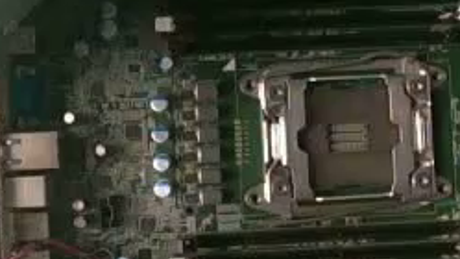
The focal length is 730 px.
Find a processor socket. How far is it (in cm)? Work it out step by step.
Position in the image: (348, 126)
Edges: (264, 141), (430, 130)
Size in the image = √((430 − 264)² + (141 − 130)²) = 166 px
Real size ≈ 8.2 cm
Distance = focal length × real size / size in the image = 730 × 8.2 / 166 = 36.1 cm
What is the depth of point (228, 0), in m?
0.361
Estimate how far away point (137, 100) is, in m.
0.361
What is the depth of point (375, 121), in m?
0.361
